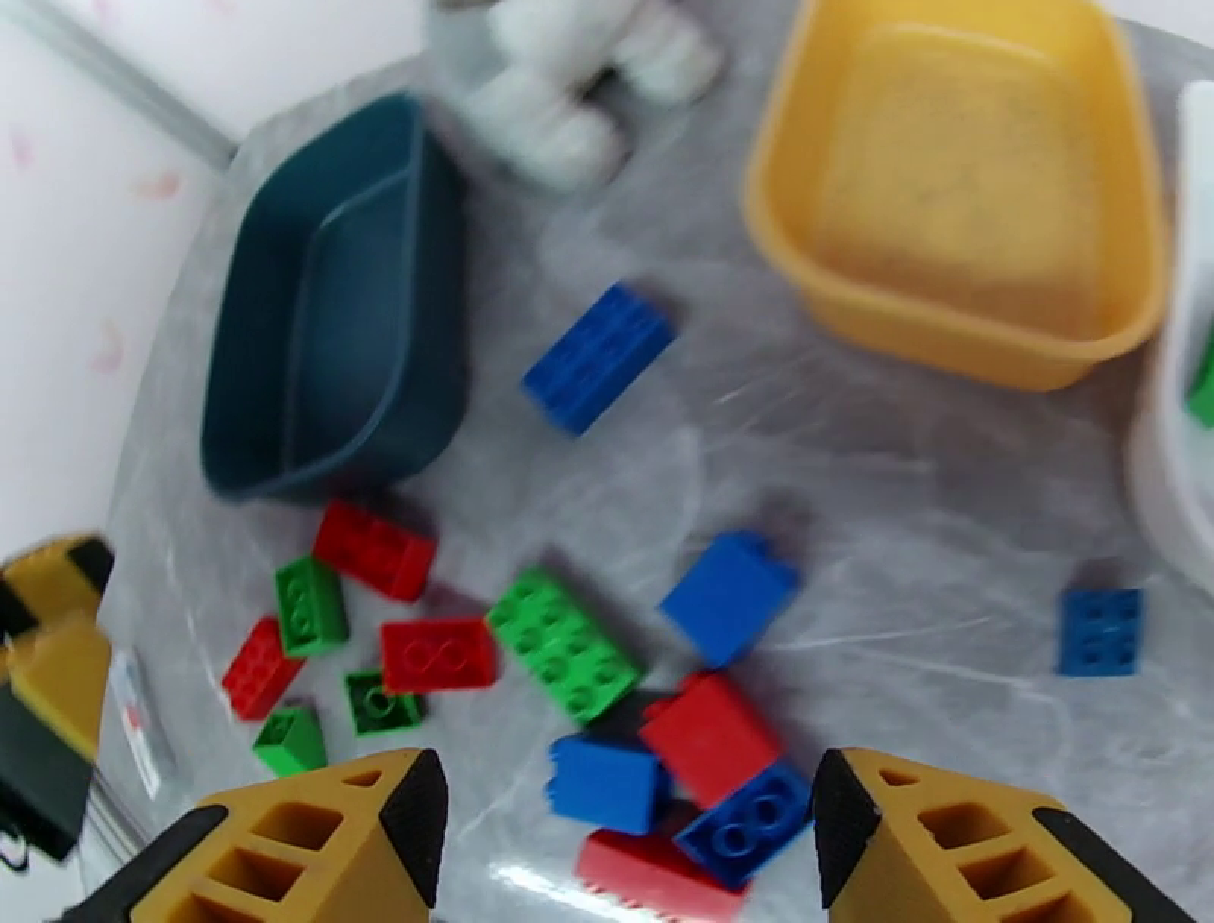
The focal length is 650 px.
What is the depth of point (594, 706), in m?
0.23
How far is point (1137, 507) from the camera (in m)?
0.18
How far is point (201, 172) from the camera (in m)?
0.56
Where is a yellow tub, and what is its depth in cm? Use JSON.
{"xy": [955, 178], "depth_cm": 24.7}
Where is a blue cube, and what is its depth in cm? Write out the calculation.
Position in the image: (730, 594)
Opposite edges: (691, 640), (770, 549)
Span in pixels = √((770 - 691)² + (640 - 549)²) = 121 px
True span ≈ 4.1 cm
Depth = focal length × true span / span in pixels = 650 × 4.1 / 121 = 22.0 cm
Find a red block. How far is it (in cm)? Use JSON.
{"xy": [263, 671], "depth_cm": 30.0}
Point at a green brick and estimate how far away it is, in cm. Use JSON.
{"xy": [566, 652], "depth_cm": 24.0}
